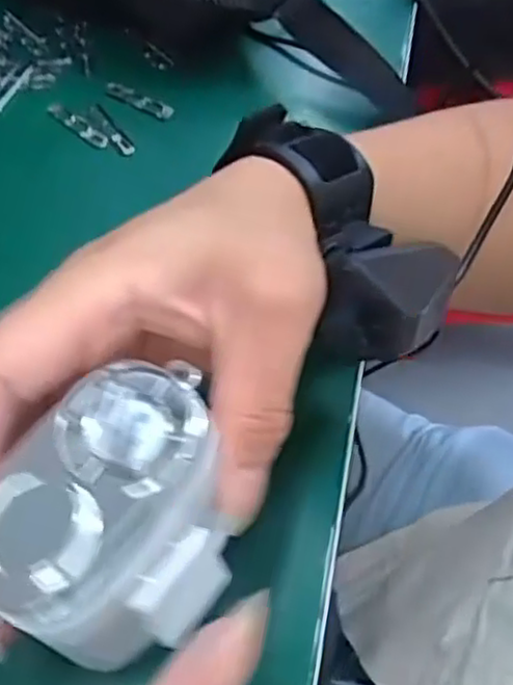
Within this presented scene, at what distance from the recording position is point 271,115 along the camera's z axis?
245 mm

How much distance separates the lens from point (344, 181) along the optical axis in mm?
241

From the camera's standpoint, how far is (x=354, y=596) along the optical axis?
0.432m

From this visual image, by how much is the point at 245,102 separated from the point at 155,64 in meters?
0.057

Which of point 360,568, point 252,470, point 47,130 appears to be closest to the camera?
point 252,470

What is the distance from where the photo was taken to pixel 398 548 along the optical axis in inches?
17.74

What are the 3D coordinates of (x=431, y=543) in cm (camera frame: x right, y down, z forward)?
(9.7, 11.4, 41.6)

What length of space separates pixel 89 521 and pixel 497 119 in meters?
0.240

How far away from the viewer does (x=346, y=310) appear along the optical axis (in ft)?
0.723

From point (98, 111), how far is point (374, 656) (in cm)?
31.6

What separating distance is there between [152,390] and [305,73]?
0.308 m

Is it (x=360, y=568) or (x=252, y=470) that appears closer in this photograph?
(x=252, y=470)

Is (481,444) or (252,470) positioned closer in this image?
(252,470)

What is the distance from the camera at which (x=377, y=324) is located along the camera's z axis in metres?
0.218

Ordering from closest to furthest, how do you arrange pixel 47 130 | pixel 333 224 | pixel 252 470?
1. pixel 252 470
2. pixel 333 224
3. pixel 47 130

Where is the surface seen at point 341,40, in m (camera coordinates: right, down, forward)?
(0.044, -0.164, 0.392)

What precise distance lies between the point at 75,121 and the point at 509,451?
364 mm

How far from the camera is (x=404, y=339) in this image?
21.8cm

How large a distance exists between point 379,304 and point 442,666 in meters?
0.158

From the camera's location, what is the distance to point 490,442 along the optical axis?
1.712 feet

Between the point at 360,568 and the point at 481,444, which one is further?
the point at 481,444

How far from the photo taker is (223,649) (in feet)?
0.439

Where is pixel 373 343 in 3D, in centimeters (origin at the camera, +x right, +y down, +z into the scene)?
(3.4, 0.0, 21.9)
